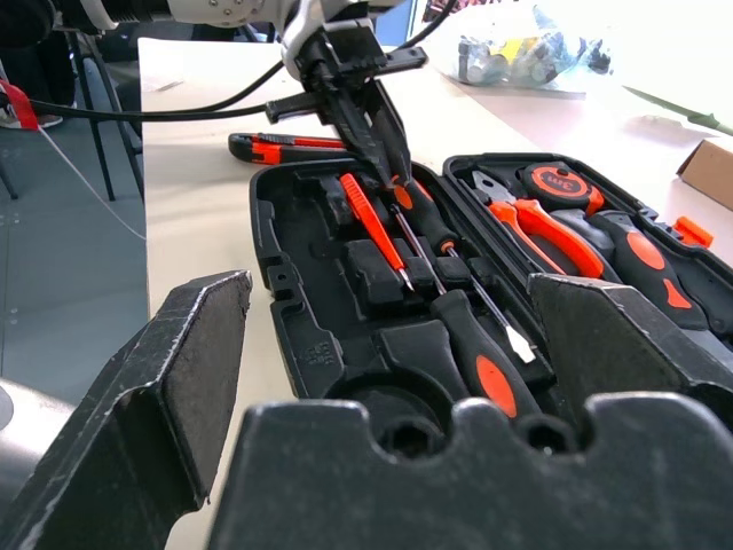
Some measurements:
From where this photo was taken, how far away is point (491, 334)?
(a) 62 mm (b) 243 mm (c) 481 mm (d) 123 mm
(b) 243 mm
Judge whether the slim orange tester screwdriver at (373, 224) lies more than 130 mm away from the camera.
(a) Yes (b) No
(a) Yes
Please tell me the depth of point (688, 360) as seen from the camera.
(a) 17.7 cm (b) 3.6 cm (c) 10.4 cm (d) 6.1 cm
(d) 6.1 cm
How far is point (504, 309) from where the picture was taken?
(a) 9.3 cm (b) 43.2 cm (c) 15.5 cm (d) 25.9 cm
(d) 25.9 cm
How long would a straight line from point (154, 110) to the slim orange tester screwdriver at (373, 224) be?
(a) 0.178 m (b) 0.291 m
(b) 0.291 m
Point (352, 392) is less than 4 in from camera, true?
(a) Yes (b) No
(b) No
